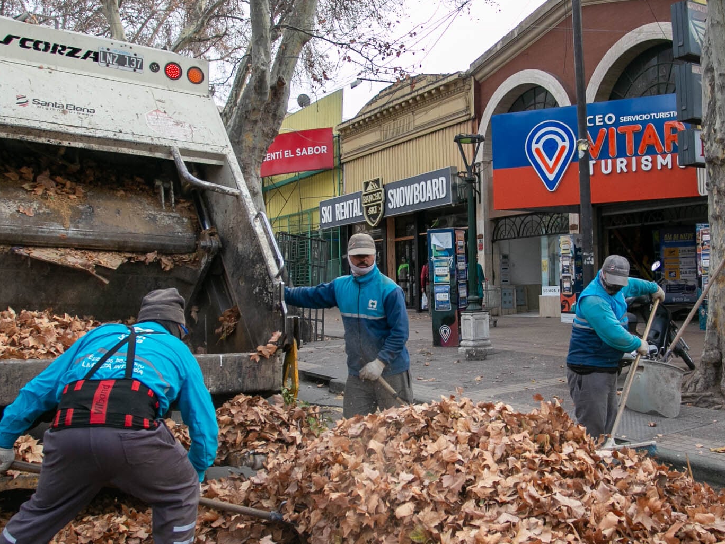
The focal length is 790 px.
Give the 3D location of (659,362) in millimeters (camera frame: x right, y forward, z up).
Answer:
(2858, 7345, -875)

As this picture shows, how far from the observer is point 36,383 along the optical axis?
3.63 m

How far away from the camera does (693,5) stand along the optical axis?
1006cm

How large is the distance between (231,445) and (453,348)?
933cm

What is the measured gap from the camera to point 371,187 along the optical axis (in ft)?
56.2

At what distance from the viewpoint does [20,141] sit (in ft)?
19.7

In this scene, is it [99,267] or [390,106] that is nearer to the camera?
[99,267]

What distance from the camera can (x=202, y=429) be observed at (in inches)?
150

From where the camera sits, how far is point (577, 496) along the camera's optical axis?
350 cm

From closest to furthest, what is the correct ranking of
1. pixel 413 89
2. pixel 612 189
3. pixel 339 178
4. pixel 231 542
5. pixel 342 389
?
1. pixel 231 542
2. pixel 342 389
3. pixel 612 189
4. pixel 413 89
5. pixel 339 178

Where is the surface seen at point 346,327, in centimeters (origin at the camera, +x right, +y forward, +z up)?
(-10, 635, -45)

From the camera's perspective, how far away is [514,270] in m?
22.1

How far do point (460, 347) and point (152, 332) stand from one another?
941 cm

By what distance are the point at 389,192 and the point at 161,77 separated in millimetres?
17704

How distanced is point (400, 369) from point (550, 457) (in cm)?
238

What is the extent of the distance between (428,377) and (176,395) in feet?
24.2

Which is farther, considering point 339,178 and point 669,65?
point 339,178

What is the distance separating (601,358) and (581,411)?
43 cm

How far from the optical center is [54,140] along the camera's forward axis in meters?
6.02

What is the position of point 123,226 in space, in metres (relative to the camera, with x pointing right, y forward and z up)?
(-1.77, 6.24, 0.34)

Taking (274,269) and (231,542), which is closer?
(231,542)

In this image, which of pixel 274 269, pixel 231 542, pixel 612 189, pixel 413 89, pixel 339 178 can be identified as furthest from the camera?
pixel 339 178

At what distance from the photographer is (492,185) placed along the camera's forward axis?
20.3 meters
